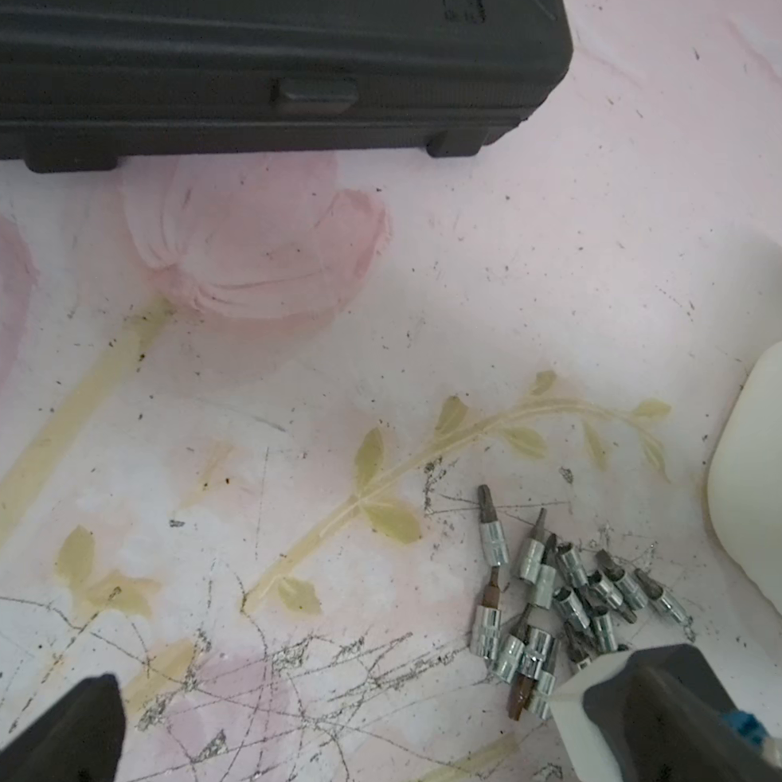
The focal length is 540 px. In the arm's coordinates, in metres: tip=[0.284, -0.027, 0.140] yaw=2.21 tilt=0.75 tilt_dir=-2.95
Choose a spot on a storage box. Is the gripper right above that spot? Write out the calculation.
Storage box: at (778, 531)
Going straight down, the gripper lands at: (255, 603)
Gap right in the image: about 0.240 m
Gap up in the image: about 0.023 m
Image right, in the arm's axes = (cos(yaw), sin(yaw)) = (cos(2.21), sin(2.21)) = (-0.597, 0.803)
Image up, in the arm's axes = (-sin(yaw), cos(yaw)) = (-0.803, -0.597)
Move = gap right * image right + gap up * image up = 0.240 * (-0.597, 0.803) + 0.023 * (-0.803, -0.597) = (-0.162, 0.179) m
Target = tip + move = (0.284, -0.027) + (-0.162, 0.179) = (0.122, 0.152) m
Distance to move = sqrt((-0.162)^2 + 0.179^2) = 0.241 m
Lined up (within 0.02 m)? 0.241 >= 0.02, so no
